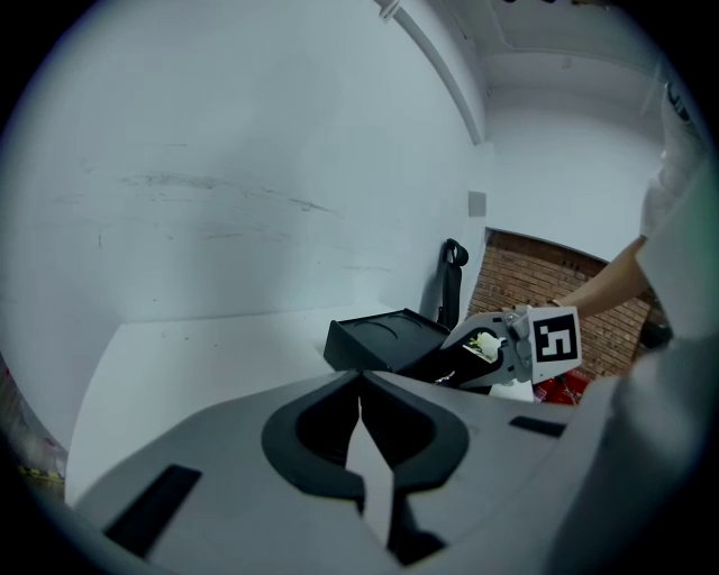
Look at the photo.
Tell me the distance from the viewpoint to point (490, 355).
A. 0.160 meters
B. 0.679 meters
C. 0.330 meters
C

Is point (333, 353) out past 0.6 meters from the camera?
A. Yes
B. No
B

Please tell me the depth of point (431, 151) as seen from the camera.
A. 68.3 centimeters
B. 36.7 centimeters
A

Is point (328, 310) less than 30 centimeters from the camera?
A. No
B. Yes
A

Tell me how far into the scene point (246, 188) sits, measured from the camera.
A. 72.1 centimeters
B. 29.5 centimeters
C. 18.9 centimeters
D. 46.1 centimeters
B

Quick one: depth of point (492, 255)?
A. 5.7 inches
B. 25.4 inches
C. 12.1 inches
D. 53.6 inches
D

